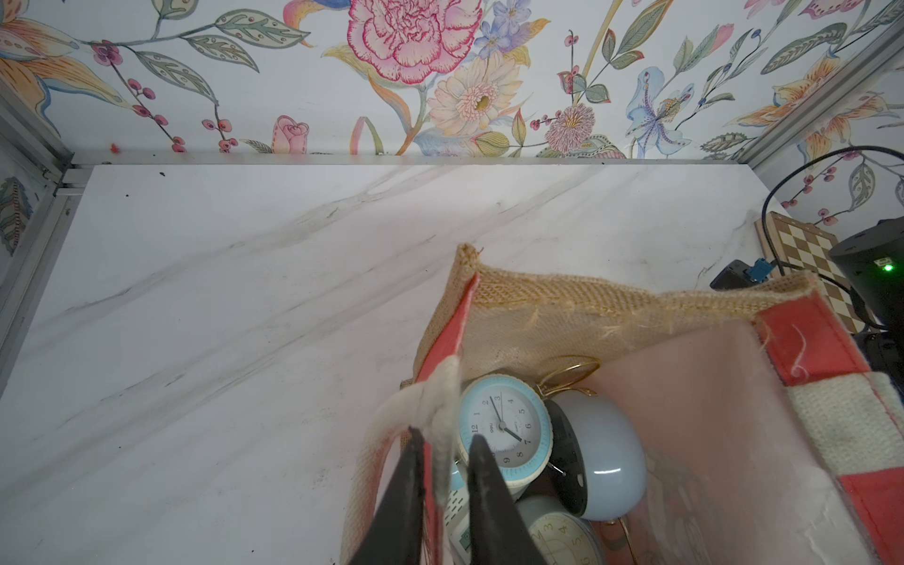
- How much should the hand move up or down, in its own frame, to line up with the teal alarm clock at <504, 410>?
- 0.120 meters down.
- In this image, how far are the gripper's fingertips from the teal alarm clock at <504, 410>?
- 0.177 meters.
